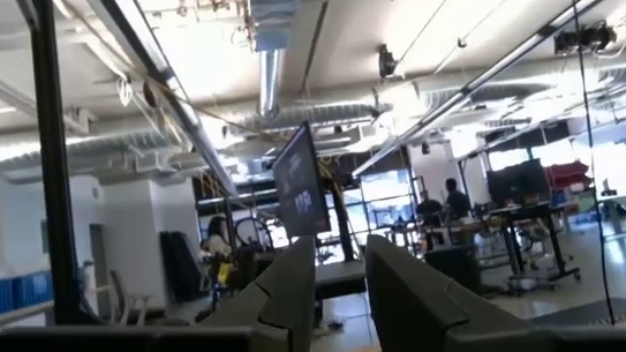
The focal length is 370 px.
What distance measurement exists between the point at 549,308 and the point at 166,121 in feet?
14.537

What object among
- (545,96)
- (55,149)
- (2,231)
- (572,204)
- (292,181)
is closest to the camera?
(55,149)

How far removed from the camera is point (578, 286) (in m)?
3.830

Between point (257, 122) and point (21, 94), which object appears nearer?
point (21, 94)

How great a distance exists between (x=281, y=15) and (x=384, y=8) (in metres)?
1.073

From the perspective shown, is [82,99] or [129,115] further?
[129,115]

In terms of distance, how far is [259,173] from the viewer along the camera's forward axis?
546.4 centimetres

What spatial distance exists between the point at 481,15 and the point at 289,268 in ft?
14.138

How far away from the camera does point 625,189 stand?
4739 mm

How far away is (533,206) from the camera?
165.19 inches

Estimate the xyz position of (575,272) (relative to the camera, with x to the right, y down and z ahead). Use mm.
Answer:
(3015, 1112, 4249)

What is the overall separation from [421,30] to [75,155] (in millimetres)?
4079

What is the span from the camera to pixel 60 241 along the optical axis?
676 millimetres

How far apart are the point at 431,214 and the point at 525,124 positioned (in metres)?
1.926

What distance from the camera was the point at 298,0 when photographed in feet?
8.670

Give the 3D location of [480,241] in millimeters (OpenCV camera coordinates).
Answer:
(2204, 869, 4908)

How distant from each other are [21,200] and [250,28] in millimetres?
3428

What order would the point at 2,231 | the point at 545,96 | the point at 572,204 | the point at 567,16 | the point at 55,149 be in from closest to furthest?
1. the point at 55,149
2. the point at 567,16
3. the point at 2,231
4. the point at 572,204
5. the point at 545,96

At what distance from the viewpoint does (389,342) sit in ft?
0.294

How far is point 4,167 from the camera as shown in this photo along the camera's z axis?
12.756 ft

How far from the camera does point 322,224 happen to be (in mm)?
1219

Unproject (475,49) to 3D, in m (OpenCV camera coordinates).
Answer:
(1.867, -1.454, 4.322)

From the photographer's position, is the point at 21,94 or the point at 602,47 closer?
the point at 21,94
